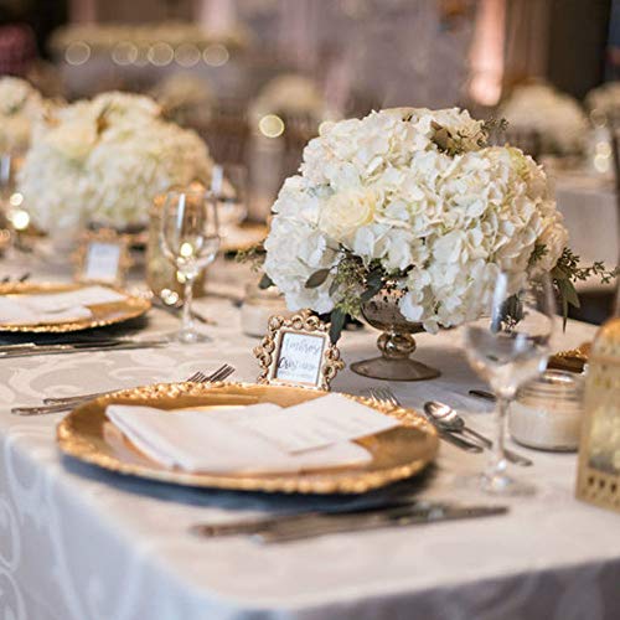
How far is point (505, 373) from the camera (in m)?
1.698
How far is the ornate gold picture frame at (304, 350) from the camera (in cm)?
199.3
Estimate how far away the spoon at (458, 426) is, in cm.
187.9
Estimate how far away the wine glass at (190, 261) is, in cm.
227.6
